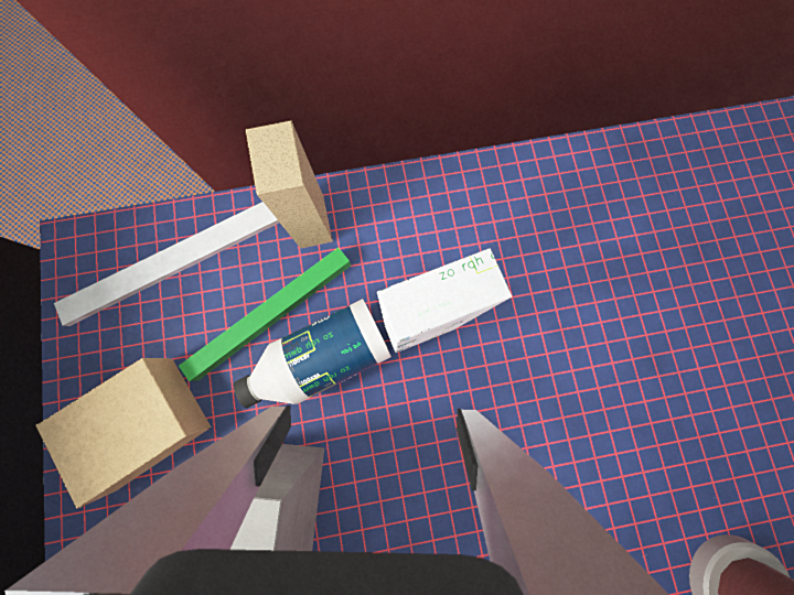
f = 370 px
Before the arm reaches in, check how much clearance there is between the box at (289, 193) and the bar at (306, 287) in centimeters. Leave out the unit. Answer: 1.6
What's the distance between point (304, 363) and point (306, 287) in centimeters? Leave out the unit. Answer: 9.6
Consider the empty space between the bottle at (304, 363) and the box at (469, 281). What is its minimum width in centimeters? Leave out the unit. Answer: 0.7
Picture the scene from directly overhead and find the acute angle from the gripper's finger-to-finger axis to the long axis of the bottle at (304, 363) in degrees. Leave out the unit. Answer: 27
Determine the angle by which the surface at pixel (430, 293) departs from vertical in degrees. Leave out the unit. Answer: 90
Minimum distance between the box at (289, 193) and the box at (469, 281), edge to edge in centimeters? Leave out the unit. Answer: 12.0
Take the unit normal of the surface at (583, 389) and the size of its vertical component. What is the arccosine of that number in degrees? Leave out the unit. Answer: 0
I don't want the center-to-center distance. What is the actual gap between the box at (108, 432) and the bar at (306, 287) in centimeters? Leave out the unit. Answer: 1.1
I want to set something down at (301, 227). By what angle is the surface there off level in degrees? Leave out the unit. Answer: 90
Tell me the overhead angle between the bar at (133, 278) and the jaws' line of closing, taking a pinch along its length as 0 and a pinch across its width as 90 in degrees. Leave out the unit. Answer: 29
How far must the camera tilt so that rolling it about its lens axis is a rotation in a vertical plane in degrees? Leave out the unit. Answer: 80
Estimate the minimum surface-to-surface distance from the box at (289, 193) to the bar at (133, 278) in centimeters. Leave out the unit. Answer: 1.3
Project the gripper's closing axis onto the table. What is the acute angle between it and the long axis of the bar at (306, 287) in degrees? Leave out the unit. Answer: 39
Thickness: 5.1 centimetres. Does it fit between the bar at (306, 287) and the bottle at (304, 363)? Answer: No
